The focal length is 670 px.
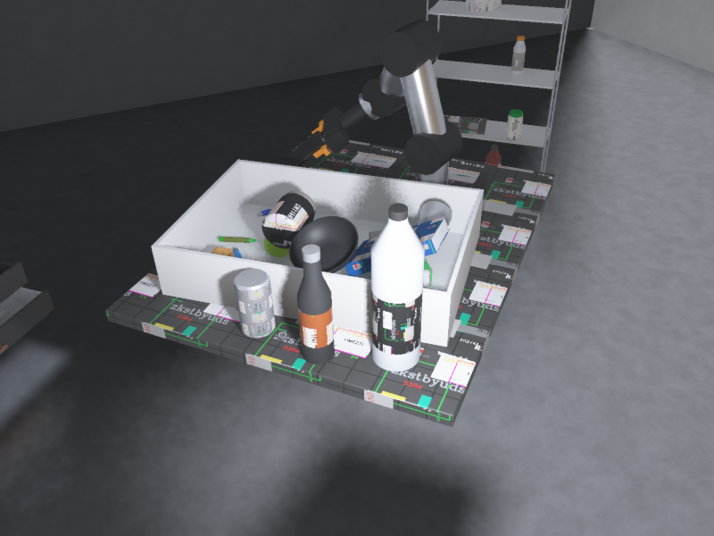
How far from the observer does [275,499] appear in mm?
1739

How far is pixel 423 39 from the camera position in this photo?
1420 millimetres

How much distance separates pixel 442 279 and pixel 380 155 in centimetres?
61.3

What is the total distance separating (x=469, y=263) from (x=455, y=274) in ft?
0.72

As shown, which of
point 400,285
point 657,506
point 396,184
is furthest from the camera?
point 657,506

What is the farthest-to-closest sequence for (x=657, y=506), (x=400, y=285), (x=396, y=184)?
1. (x=657, y=506)
2. (x=396, y=184)
3. (x=400, y=285)

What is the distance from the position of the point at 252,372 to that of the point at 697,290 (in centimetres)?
160.9

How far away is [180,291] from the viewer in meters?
1.38

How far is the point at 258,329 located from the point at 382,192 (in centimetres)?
48.5

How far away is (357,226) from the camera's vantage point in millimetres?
1596

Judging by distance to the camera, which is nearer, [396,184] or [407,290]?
[407,290]

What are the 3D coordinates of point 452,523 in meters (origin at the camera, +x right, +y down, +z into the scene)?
(0.239, 0.638, 1.670)

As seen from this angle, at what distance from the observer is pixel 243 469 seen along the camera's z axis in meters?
1.82

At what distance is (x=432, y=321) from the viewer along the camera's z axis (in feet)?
4.01

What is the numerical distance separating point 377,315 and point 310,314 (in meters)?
0.12

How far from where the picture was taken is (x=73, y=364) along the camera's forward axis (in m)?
2.17

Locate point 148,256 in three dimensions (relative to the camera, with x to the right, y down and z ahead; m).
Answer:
(-0.832, -0.045, 2.675)

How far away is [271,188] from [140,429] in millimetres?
838

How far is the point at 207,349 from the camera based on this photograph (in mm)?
1290

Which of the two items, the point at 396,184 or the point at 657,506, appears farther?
the point at 657,506

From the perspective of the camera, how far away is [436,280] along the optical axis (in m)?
1.41

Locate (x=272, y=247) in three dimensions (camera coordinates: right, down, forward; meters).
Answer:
(-0.184, -0.046, 1.458)

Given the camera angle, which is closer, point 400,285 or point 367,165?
point 400,285
